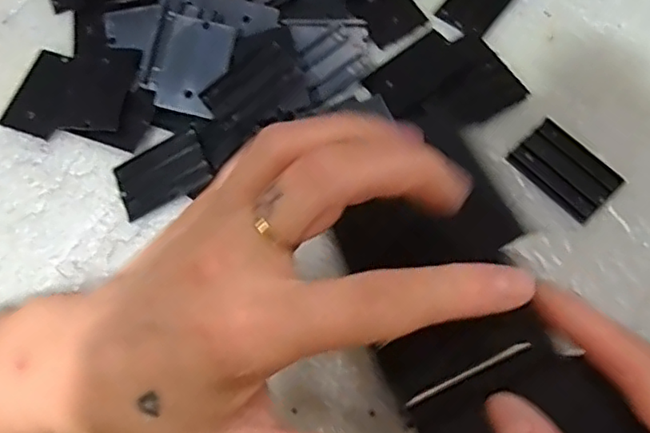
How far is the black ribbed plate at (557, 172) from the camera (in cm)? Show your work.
Edges: (525, 137), (603, 205)
Real span: about 5.7 cm
Span in the image = sqrt((603 - 525)^2 + (205 - 137)^2) = 103 px
Focal length: about 620 px
Depth = focal length * real span / span in the image = 620 * 5.7 / 103 = 34.3 cm
